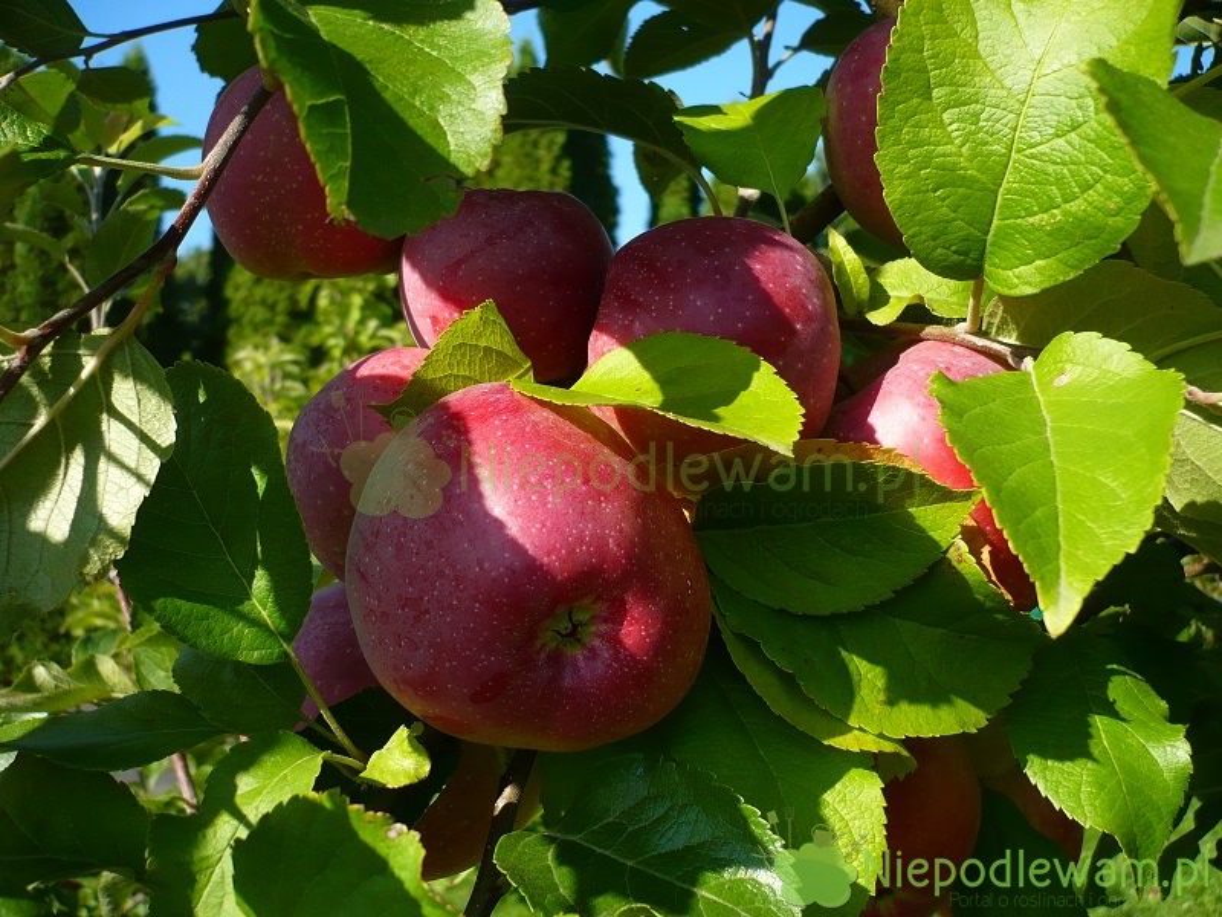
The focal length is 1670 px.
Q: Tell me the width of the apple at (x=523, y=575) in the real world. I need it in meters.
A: 0.085 meters
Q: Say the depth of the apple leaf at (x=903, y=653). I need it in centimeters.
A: 38.0 centimeters
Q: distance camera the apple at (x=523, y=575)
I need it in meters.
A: 0.361 meters
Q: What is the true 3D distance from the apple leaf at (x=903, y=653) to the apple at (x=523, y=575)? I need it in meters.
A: 0.090 meters
